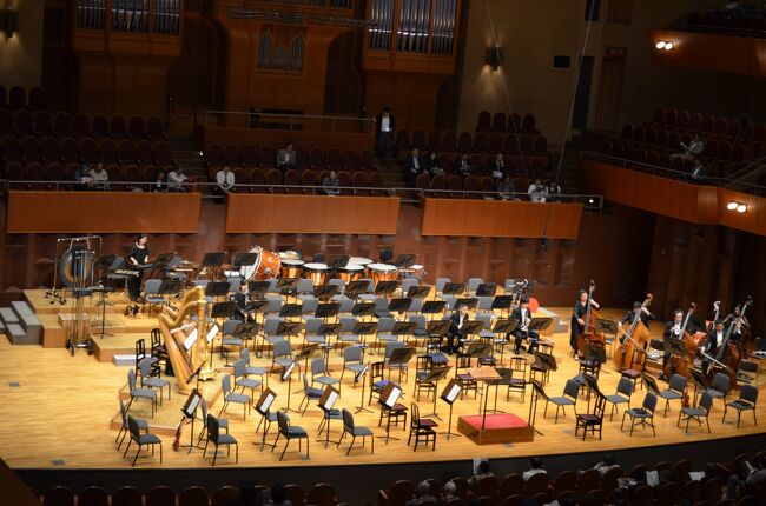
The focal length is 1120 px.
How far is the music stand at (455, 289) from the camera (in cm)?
1662.5
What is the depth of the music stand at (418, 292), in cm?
1618.8
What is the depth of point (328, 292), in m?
15.680
